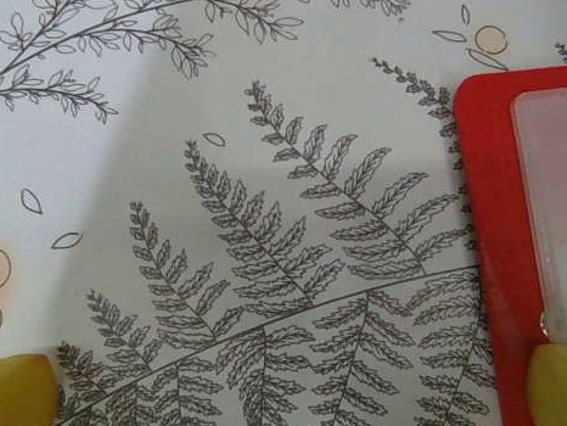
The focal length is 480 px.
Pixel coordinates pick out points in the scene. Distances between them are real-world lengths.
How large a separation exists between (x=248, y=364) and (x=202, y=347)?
10 mm

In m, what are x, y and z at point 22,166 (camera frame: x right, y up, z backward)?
(-0.059, 0.011, -0.105)

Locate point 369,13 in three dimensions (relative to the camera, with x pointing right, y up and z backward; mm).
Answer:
(20, 47, -110)

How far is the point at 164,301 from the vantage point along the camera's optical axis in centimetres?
10.1

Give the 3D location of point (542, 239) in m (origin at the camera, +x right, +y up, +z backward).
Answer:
(0.053, -0.005, -0.097)

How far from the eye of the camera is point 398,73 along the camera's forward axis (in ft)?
0.354

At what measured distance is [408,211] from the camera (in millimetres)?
103

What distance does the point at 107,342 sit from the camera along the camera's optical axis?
0.100m

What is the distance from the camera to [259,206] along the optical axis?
0.104 metres

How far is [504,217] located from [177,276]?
0.070 metres

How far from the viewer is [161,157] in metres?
0.105

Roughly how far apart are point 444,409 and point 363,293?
0.028 meters

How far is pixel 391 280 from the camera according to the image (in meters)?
0.101

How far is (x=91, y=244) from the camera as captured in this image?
0.103 m

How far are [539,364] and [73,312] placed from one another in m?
0.094

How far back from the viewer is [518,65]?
10.8cm
